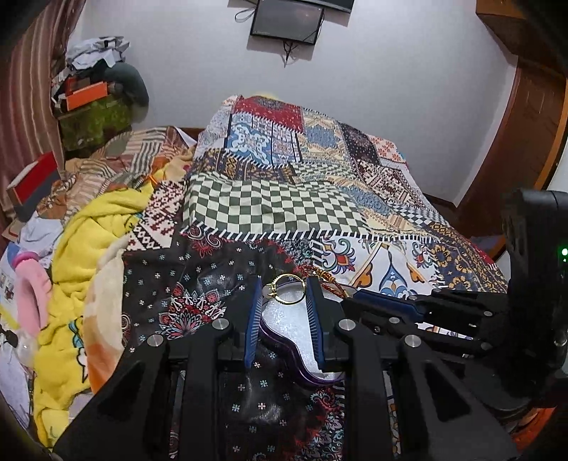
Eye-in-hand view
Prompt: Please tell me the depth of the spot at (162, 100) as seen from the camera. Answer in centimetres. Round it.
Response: 117 cm

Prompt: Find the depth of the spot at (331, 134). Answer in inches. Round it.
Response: 27 in

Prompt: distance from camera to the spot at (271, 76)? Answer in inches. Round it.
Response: 46 in

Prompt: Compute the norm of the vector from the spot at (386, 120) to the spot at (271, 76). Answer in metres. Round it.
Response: 0.89 m

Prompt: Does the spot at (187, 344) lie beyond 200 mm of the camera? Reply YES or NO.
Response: NO

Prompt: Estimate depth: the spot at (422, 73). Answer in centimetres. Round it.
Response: 106 cm

